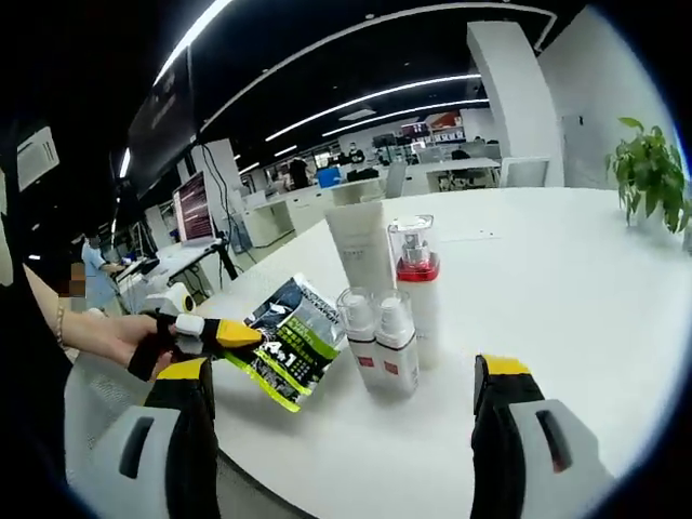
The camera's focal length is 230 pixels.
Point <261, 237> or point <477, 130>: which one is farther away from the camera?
point <477, 130>
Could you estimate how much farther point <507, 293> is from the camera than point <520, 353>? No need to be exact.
10 cm
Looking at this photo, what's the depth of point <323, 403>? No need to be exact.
22 cm
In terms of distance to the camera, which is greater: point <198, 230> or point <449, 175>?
point <449, 175>
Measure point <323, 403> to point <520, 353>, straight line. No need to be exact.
24 cm
